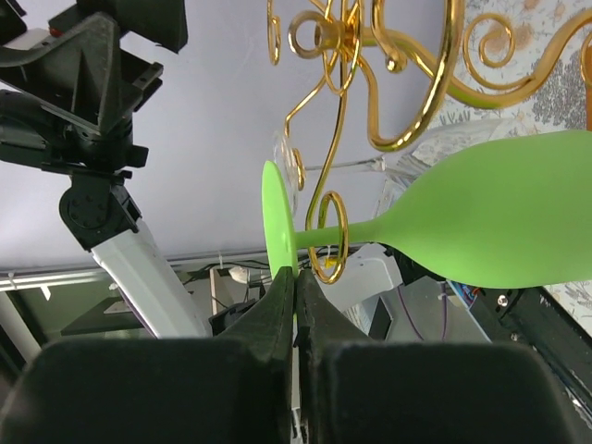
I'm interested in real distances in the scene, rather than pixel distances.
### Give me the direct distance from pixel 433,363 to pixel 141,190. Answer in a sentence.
In the real scene, pixel 433,363 and pixel 141,190 are separated by 0.755 m, point to point.

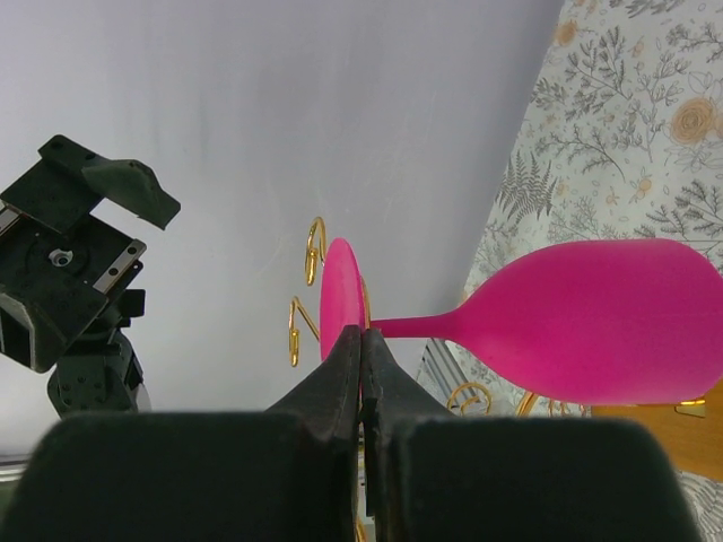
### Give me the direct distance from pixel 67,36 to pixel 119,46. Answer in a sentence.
In the real scene, pixel 67,36 and pixel 119,46 are separated by 0.051 m, point to point.

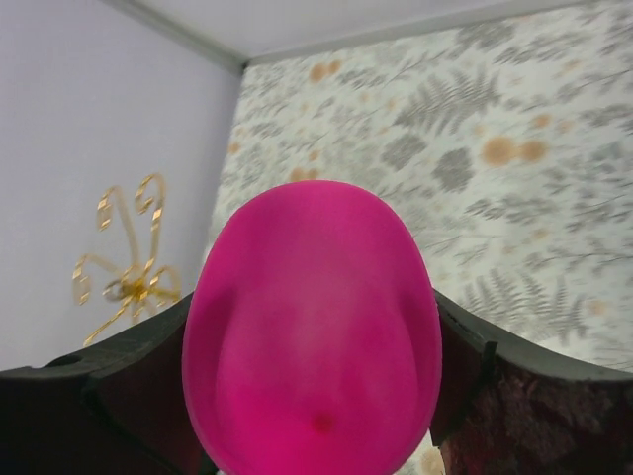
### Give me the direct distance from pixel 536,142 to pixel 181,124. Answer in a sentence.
In the real scene, pixel 536,142 and pixel 181,124 are separated by 0.706 m, point to point.

